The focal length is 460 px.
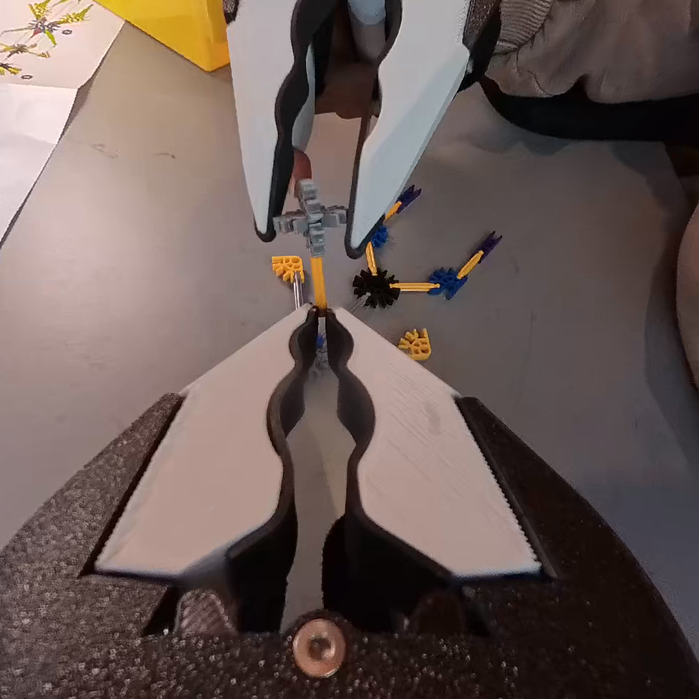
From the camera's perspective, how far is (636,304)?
0.791 feet

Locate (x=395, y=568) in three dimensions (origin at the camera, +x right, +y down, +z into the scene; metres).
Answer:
(0.007, 0.033, 0.069)

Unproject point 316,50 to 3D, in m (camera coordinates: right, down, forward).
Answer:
(-0.012, -0.110, 0.170)

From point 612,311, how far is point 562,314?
0.089 feet

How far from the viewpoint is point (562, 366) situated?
21.5cm

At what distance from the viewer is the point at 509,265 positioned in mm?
245

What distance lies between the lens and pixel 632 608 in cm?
6.1

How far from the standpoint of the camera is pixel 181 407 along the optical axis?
0.301 ft

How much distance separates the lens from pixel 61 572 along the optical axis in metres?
0.061

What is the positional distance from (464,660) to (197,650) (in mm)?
30

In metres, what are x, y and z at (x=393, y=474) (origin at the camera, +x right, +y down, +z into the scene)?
(0.008, 0.022, 0.079)

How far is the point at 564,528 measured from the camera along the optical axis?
7.1cm

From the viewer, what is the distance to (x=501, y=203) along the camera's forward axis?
27.1 centimetres

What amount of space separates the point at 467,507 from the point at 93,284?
0.650 ft

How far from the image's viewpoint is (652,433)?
0.202 m
